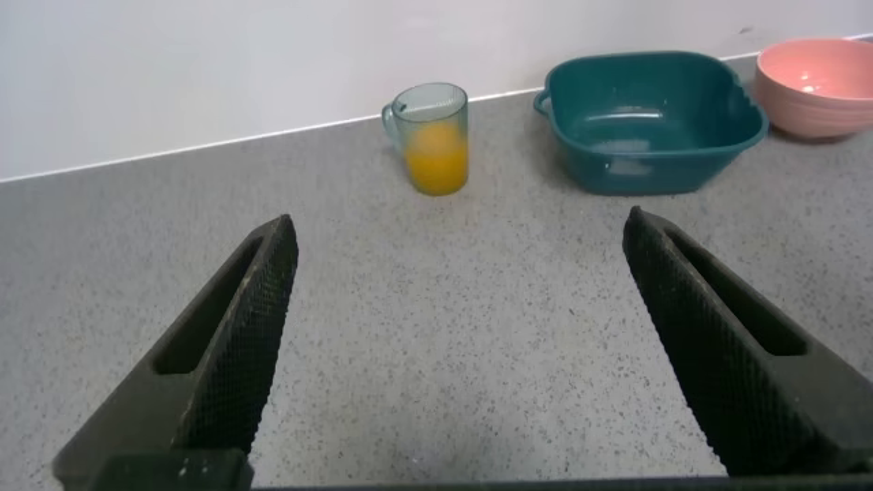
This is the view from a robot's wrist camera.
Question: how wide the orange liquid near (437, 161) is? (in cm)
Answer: I'd put it at 7.1 cm.

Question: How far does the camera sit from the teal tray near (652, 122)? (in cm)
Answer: Estimated at 56.6 cm.

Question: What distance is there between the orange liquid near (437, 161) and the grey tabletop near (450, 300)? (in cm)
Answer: ~16.2 cm

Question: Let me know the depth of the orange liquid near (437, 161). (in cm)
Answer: About 49.5 cm from the camera.

